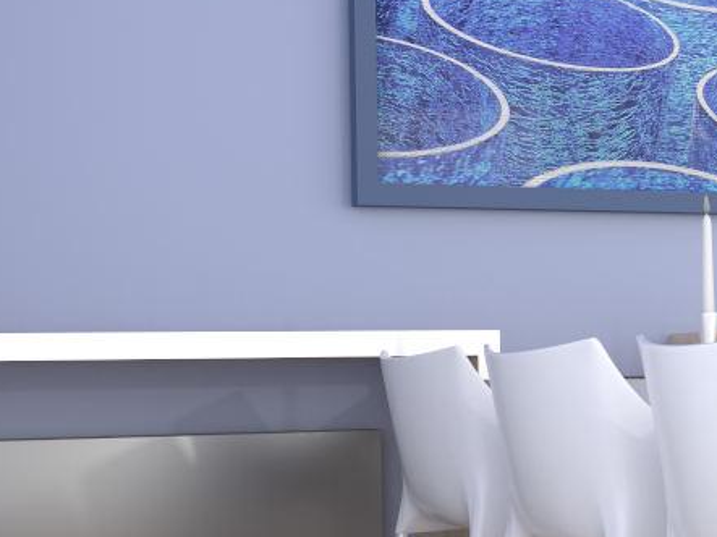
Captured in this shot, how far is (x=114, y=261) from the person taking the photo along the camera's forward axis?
3.73m

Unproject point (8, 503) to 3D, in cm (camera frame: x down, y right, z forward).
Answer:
(58, -87, 352)

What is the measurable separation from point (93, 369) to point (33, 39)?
0.86 m

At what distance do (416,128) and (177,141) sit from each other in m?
0.66

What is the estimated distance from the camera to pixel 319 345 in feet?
11.2

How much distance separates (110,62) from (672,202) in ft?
5.43

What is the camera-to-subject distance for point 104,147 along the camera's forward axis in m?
3.75

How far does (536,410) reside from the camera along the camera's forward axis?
8.19ft

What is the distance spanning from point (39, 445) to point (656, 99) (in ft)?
6.61

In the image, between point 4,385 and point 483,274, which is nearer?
point 4,385

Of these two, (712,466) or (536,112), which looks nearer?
(712,466)

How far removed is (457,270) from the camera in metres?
4.05

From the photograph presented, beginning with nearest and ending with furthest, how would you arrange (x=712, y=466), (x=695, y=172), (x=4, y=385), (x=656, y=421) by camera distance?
(x=712, y=466)
(x=656, y=421)
(x=4, y=385)
(x=695, y=172)

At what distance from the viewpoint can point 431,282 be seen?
402 centimetres

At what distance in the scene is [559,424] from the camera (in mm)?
2454

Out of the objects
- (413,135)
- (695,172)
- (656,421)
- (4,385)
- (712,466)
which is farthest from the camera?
(695,172)

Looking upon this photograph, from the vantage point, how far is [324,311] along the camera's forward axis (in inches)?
154

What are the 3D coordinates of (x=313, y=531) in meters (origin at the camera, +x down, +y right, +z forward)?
(0.70, -0.12, 3.77)

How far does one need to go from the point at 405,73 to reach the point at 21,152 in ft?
3.46

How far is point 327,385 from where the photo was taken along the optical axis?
390cm

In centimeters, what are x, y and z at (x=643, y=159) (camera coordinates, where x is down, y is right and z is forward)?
(-31, 82, 419)

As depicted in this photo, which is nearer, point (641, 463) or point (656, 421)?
point (656, 421)

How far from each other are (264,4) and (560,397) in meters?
1.85
